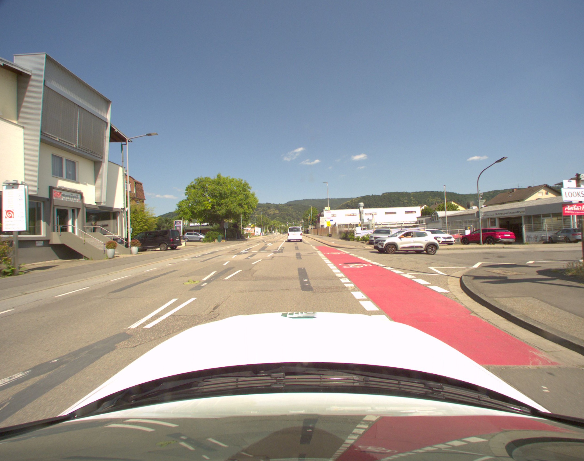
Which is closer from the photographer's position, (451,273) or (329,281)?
(329,281)

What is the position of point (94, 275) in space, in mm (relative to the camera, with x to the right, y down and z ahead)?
(-8967, 2045, 9704)

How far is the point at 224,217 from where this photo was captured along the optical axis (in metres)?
40.1

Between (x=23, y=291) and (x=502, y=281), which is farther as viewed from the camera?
(x=23, y=291)

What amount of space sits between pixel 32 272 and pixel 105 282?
19.9ft

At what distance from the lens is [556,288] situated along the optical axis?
173 inches

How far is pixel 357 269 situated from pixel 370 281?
1834 mm

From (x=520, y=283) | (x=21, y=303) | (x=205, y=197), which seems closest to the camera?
(x=520, y=283)

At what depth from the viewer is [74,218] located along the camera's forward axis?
1677 centimetres

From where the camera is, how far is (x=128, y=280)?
7938 millimetres

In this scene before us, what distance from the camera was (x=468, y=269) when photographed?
6.74 meters

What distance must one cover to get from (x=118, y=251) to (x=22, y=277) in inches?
328

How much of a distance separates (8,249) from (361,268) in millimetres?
14949

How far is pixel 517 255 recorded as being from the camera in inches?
434

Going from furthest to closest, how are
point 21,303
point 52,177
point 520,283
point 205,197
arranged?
1. point 205,197
2. point 52,177
3. point 21,303
4. point 520,283

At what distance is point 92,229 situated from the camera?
17.1m

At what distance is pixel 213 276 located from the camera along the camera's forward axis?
24.6 feet

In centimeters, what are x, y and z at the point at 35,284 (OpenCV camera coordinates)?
(-945, 200, 793)

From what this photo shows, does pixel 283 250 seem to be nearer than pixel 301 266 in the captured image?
No

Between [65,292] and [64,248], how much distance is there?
1321 cm

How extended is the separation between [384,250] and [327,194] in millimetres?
23857

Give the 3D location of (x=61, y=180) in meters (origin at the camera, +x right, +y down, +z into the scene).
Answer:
(-16.79, -3.44, 15.66)

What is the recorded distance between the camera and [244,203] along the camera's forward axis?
36.4m
